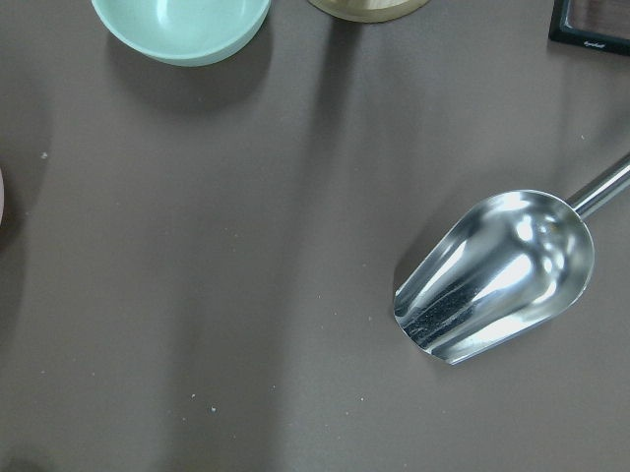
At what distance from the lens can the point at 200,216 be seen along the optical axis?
0.37 meters

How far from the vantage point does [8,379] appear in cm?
36.4

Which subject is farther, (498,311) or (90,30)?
(90,30)

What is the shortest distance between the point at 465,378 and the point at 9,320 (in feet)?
1.21

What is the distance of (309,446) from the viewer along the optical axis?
0.36m

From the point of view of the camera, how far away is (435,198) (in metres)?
0.37

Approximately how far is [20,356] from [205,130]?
23.6cm

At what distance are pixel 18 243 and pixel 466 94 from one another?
383 millimetres

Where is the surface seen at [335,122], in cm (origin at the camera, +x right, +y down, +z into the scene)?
(1.5, -9.1, 36.9)

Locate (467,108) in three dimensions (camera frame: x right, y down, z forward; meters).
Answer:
(0.122, -0.102, 0.368)

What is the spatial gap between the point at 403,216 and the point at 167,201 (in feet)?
0.62

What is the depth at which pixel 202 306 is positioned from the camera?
365 millimetres

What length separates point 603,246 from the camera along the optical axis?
1.191 ft

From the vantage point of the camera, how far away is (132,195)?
369mm

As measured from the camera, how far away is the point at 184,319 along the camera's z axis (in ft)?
1.20

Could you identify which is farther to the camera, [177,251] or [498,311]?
[177,251]

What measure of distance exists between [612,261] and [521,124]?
0.431 feet

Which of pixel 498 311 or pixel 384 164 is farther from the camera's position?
pixel 384 164

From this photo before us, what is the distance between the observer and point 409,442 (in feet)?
1.18

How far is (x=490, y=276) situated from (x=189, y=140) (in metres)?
0.26

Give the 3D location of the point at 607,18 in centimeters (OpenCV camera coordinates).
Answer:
(23.2, -17.2, 36.0)
